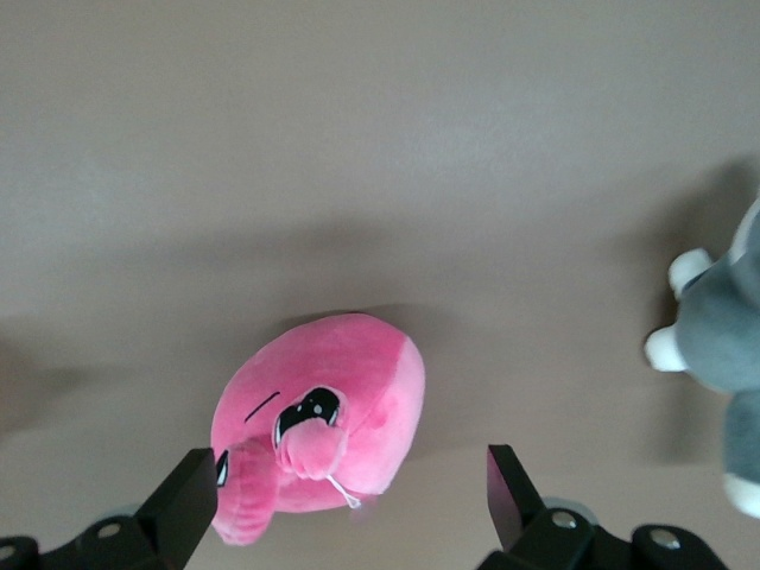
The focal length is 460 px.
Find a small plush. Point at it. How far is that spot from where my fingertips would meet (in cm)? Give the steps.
Where the fingertips would meet: pixel (352, 454), depth ~ 16.4 cm
Small plush: pixel (317, 416), depth ~ 26.6 cm
Forward = object depth - fingertip depth = 26.6 - 16.4 = 10.2 cm
Right of the fingertips ~ -2.7 cm
Down from the fingertips ~ 1.5 cm
Total distance = sqrt(forward**2 + right**2 + down**2) = sqrt(10.2**2 + (-2.7)**2 + 1.5**2) = 10.7 cm
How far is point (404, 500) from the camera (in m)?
0.48
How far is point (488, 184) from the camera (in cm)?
40.6
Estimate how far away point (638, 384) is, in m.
0.44
